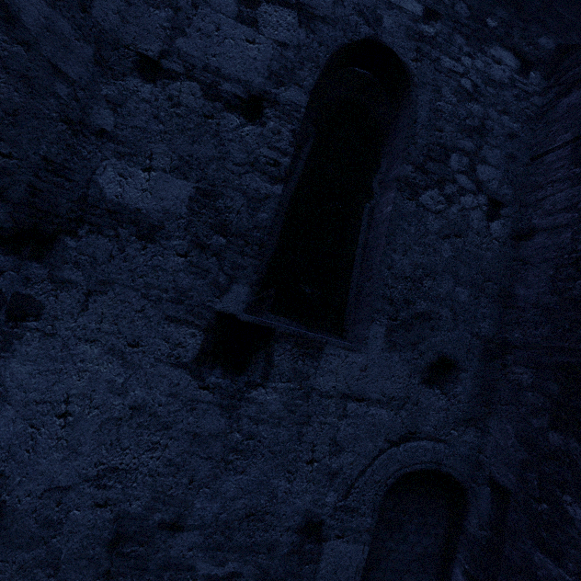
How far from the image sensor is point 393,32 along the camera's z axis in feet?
8.61

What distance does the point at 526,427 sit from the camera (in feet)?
7.57

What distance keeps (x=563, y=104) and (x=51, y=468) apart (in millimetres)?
5064

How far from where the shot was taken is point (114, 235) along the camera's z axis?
207cm

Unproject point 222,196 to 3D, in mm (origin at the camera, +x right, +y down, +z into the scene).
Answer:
(-522, -716, 2243)

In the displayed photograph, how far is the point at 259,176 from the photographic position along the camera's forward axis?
231cm

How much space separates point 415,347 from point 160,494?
2263mm

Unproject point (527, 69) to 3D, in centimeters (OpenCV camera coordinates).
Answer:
(235, -220, 294)

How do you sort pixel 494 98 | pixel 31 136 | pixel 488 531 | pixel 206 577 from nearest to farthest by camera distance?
pixel 31 136
pixel 206 577
pixel 488 531
pixel 494 98

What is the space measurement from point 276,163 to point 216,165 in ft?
1.52

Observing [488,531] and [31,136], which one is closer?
[31,136]

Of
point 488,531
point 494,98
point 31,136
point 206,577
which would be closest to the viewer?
point 31,136

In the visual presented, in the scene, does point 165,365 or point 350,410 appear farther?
point 350,410

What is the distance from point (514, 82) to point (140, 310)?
4007 millimetres

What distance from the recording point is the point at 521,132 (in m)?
2.89

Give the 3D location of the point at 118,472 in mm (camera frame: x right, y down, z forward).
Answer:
(-1186, 1250, 2015)

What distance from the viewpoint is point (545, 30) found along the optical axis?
3014 mm

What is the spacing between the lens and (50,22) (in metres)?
1.82

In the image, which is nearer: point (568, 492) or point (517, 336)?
point (568, 492)

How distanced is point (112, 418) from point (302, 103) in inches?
110

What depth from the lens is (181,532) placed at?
2.09m

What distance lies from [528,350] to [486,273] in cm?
74

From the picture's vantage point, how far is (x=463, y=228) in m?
2.71
